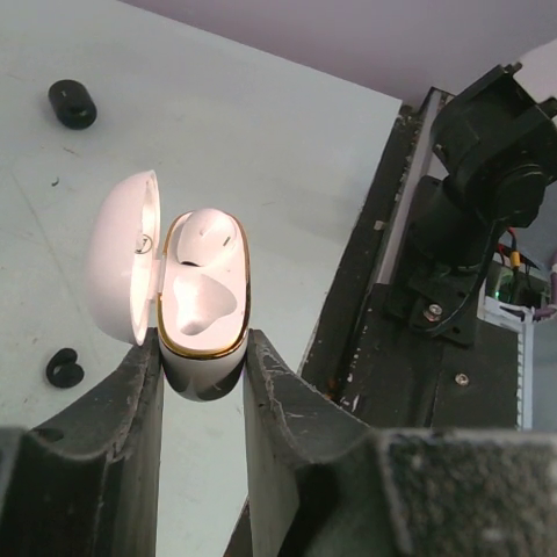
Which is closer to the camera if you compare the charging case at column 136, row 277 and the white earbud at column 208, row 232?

the charging case

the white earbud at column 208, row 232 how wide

approximately 0.6 inches

